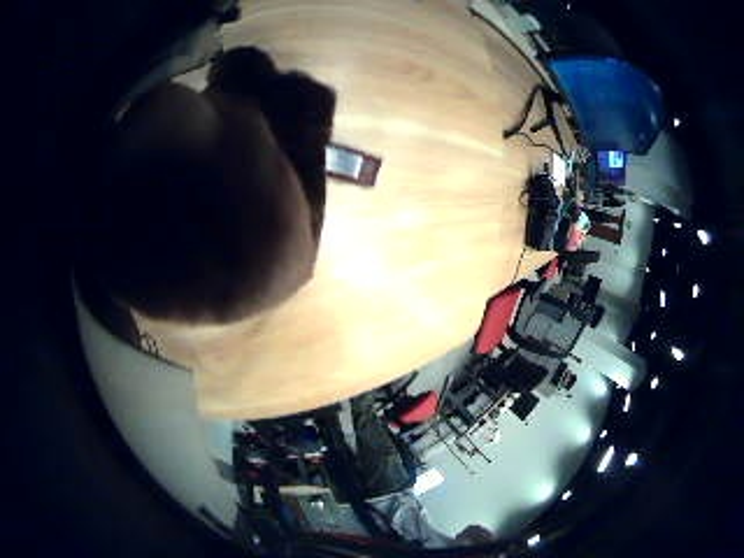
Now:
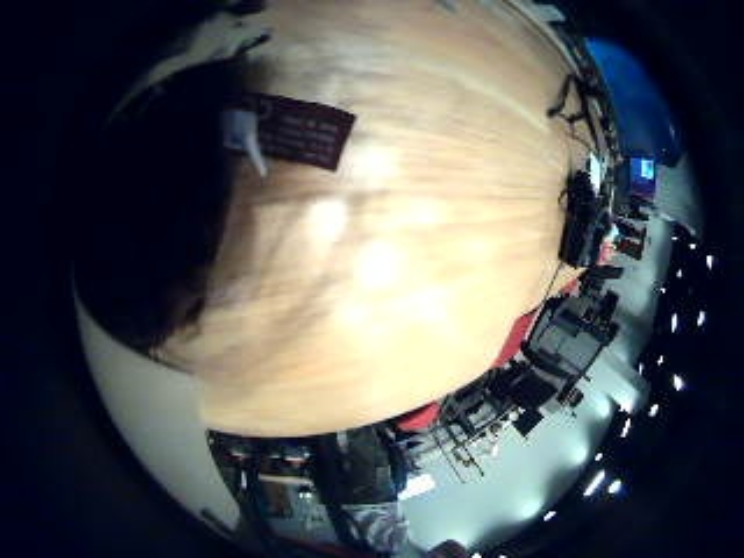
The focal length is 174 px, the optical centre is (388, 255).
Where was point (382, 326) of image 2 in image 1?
[402, 285]
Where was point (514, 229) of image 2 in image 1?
[476, 223]
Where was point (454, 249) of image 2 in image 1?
[439, 237]
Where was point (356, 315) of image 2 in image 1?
[389, 276]
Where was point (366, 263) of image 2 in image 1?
[395, 245]
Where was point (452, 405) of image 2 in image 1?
[449, 397]
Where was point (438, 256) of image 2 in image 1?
[431, 241]
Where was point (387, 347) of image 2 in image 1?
[405, 301]
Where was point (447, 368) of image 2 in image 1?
[443, 324]
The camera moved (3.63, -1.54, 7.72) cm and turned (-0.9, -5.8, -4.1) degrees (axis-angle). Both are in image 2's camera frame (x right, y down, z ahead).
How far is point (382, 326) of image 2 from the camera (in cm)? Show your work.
Match in image 1: (402, 285)
Lens distortion: small
With the camera's turn undone = (402, 285) rotated by (0.9, 5.8, 4.1) degrees = (418, 284)
Disparity in y = 284 − 326 = -42 px
Pixels from centre = 284 − 255 = 29 px
Depth = (focal length × move down − pixels from centre × move ahead) / disparity = (174 × (-1.54) − 29 × 7.72) / (-42) = (-267.96 − 223.88) / (-42) = -491.84 / (-42) = 11.7 cm
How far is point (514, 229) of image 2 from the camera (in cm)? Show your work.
Match in image 1: (476, 223)
Lens distortion: too large to triangulate
Depth by eye ≈ 12.5 cm
